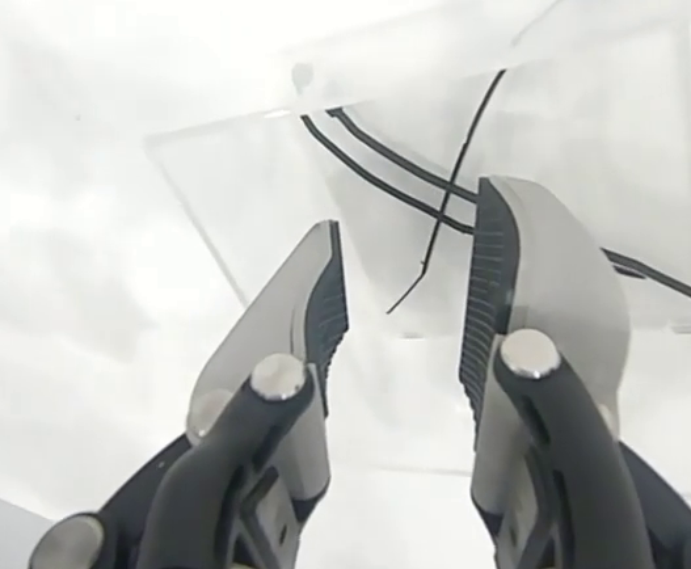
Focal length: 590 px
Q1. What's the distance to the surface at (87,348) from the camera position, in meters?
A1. 0.264 meters

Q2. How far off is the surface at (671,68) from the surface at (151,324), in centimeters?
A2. 19.7 centimeters

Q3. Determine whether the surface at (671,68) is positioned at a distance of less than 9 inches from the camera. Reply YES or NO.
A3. YES

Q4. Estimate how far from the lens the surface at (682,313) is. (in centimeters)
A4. 13.3 centimeters

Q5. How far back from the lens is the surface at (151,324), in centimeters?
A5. 23.4 centimeters

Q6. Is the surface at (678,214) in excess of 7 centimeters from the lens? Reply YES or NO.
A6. YES

